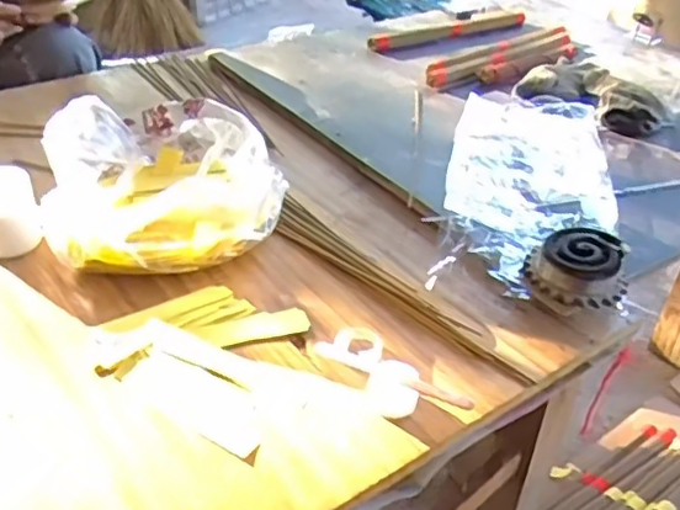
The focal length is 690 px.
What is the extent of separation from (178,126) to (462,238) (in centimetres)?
33.2

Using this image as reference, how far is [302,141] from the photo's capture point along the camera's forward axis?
2.761 feet

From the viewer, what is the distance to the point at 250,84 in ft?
3.155

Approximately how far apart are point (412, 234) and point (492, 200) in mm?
87

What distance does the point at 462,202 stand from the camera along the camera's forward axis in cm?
66.6

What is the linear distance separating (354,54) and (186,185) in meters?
0.530

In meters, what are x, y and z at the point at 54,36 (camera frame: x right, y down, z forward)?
(-0.425, -0.326, 1.031)

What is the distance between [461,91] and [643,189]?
1.026 ft

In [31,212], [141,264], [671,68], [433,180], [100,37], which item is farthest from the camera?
[100,37]

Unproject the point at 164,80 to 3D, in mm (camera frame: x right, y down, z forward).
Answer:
(-250, -248, 985)

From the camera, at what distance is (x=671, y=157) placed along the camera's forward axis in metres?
0.825

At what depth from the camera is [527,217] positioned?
0.675 m

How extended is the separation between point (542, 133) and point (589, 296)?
0.938ft

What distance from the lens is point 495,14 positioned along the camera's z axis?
1205 millimetres

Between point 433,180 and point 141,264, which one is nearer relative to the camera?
point 141,264

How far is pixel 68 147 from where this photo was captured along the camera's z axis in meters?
0.682

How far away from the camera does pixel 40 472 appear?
0.460 meters

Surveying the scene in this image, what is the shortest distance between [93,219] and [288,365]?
0.256m

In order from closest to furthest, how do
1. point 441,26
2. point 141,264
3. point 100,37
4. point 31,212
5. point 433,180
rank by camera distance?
point 141,264
point 31,212
point 433,180
point 441,26
point 100,37

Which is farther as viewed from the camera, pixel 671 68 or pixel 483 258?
pixel 671 68

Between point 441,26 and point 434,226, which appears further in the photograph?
point 441,26

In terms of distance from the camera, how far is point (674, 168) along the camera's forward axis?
0.801 metres

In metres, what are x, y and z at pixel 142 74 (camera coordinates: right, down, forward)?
(-0.287, -0.262, 1.005)
